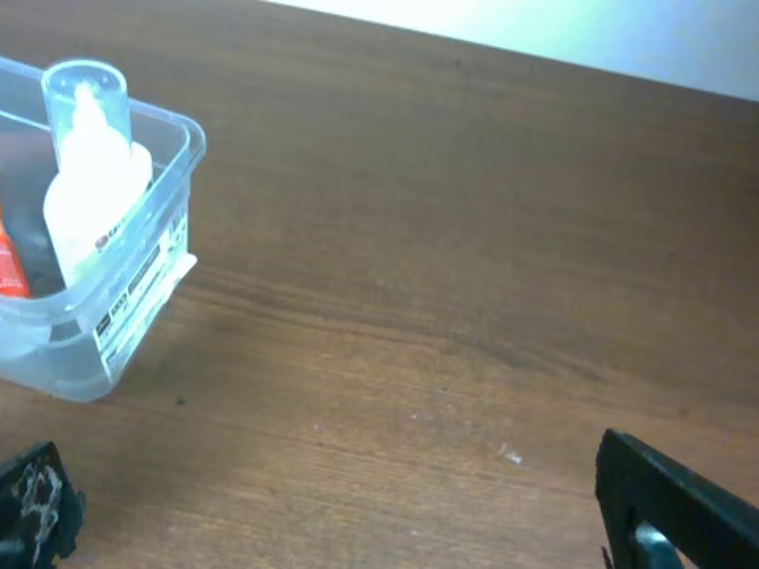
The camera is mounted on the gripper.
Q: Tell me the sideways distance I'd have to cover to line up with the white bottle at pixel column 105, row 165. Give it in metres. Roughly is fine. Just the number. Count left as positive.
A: 0.09
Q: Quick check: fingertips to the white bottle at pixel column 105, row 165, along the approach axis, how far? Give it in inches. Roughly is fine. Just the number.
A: 6
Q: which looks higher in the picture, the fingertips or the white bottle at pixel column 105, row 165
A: the white bottle at pixel column 105, row 165
